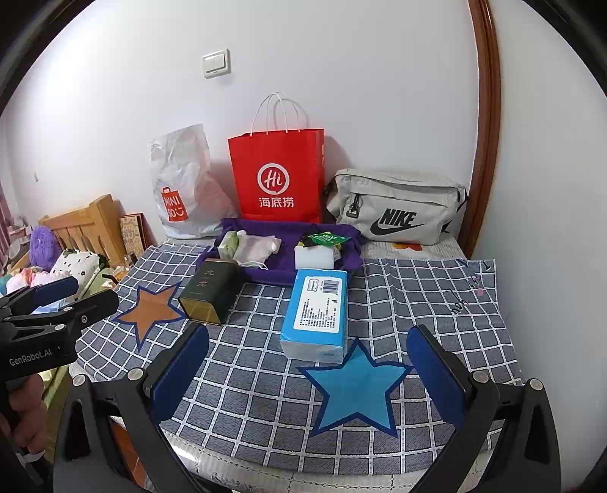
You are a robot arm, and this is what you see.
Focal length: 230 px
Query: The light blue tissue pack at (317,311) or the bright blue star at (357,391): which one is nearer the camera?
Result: The bright blue star.
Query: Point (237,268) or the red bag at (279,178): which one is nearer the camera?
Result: Point (237,268).
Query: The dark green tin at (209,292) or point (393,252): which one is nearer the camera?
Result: The dark green tin at (209,292).
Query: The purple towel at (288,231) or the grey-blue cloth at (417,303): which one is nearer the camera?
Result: The grey-blue cloth.
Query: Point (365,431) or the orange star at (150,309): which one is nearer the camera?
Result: Point (365,431).
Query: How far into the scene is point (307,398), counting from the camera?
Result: Approx. 0.284 meters.
